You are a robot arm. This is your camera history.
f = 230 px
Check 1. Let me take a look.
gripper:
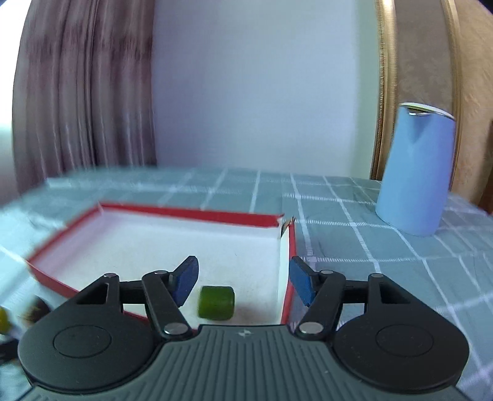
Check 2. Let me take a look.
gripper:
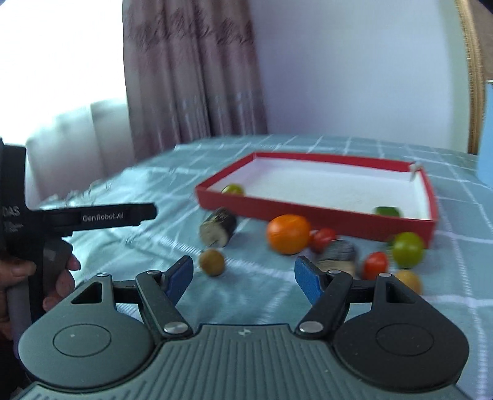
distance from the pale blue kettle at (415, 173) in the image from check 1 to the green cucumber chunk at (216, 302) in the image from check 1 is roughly 0.37 meters
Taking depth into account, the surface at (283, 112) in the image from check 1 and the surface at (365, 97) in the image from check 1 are 0.39 meters apart.
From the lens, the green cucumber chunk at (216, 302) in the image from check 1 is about 0.15 meters away.
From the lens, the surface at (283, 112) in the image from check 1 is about 0.99 meters away.
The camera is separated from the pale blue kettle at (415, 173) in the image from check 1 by 0.31 meters.
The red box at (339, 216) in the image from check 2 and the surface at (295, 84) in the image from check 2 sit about 1.20 meters from each other.
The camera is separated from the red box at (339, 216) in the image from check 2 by 0.22 meters.
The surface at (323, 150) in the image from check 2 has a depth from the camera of 0.52 meters.
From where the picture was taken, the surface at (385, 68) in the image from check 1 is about 0.64 meters away.
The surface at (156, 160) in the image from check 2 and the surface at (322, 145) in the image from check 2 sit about 0.48 meters from each other.
